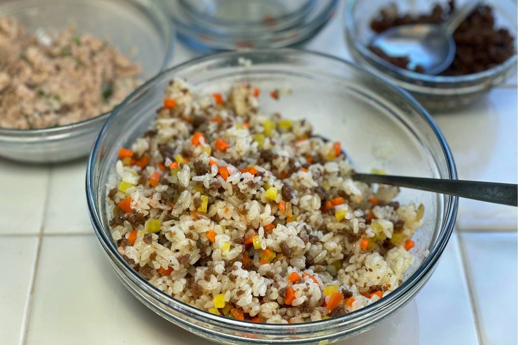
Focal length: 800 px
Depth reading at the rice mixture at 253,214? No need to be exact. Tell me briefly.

489 millimeters from the camera.

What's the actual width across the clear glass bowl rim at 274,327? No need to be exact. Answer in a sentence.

That'd be about 220 millimeters.

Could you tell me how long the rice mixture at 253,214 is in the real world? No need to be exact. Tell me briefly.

Around 194 millimeters long.

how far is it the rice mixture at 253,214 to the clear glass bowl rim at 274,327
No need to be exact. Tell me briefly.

Somewhere around 72 millimeters.

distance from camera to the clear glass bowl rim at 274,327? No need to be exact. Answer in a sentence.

The depth is 455 millimeters.

